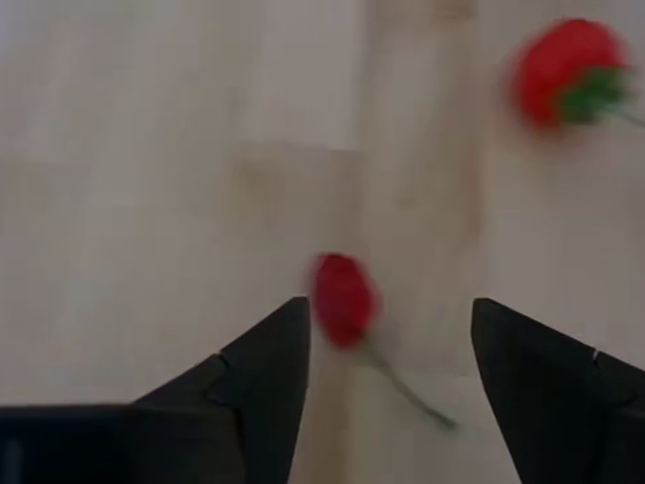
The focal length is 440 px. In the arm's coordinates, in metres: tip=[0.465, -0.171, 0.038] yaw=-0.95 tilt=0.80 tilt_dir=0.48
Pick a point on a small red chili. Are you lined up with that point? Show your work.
Small red chili: pixel (343, 299)
Spot straight below the gripper: (368, 349)
Gap right in the image ≈ -0.010 m
Gap up in the image ≈ 0.013 m
Image right, in the arm's axes = (cos(yaw), sin(yaw)) = (cos(-0.95), sin(-0.95)) = (0.582, -0.813)
Image up, in the arm's axes = (-sin(yaw), cos(yaw)) = (0.813, 0.582)
Move = gap right * image right + gap up * image up = -0.010 * (0.582, -0.813) + 0.013 * (0.813, 0.582) = (0.005, 0.016) m
Target = tip + move = (0.465, -0.171) + (0.005, 0.016) = (0.470, -0.155) m
Distance to move = sqrt(0.005^2 + 0.016^2) = 0.017 m
Lined up (within 0.02 m)? 0.017 < 0.02, so yes
